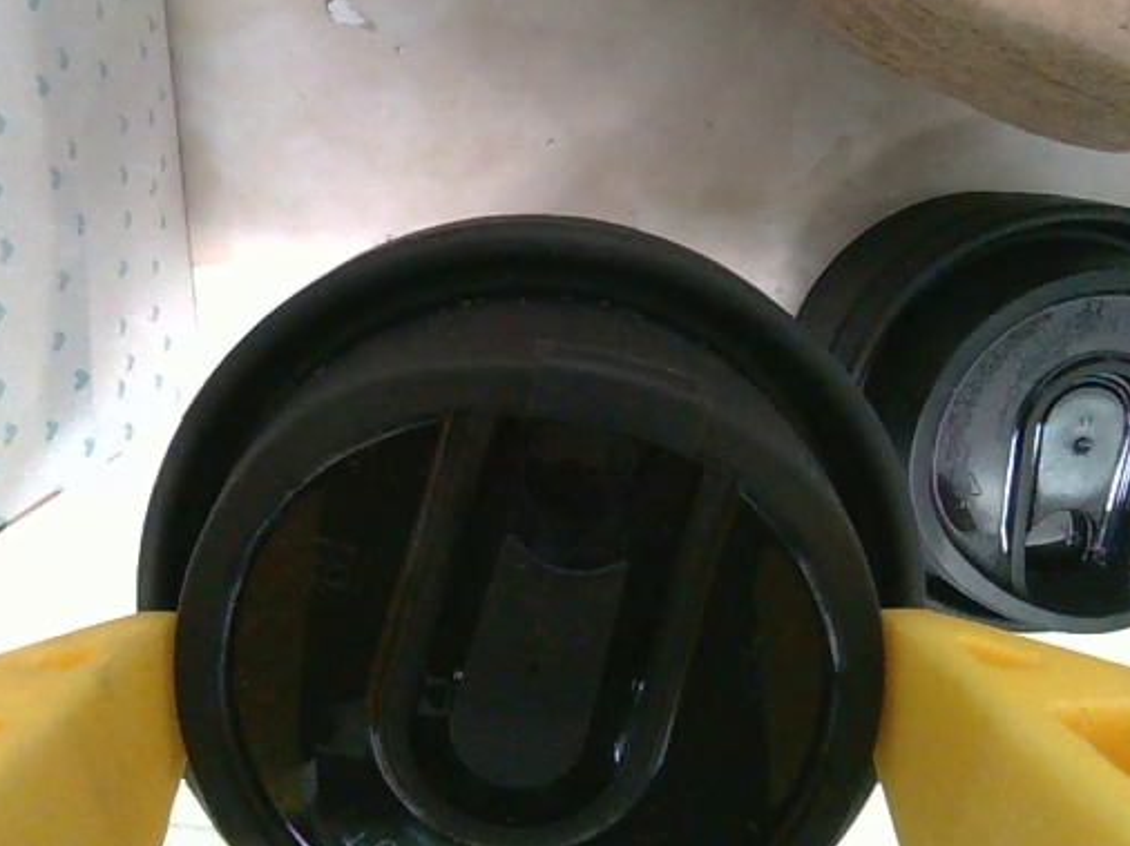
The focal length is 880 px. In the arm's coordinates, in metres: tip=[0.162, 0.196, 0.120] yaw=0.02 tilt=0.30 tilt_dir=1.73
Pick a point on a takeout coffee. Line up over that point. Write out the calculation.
Takeout coffee: at (525, 561)
Where the gripper would land: (531, 656)
Offset right in the picture ≈ 0.000 m
Offset up in the picture ≈ 0.016 m
Picture right, in the arm's axes = (cos(yaw), sin(yaw)) = (cos(0.02), sin(0.02)) = (1.000, 0.020)
Picture up, in the arm's axes = (-sin(yaw), cos(yaw)) = (-0.020, 1.000)
Move = offset right · picture right + offset up · picture up = 0.000 · (1.000, 0.020) + 0.016 · (-0.020, 1.000) = (0.000, 0.016) m
Target = tip + move = (0.162, 0.196) + (0.000, 0.016) = (0.162, 0.212) m
Length of the move = √(0.000² + 0.016²) = 0.016 m
Lined up to begin with (within 0.02 m)? 0.016 < 0.02, so yes
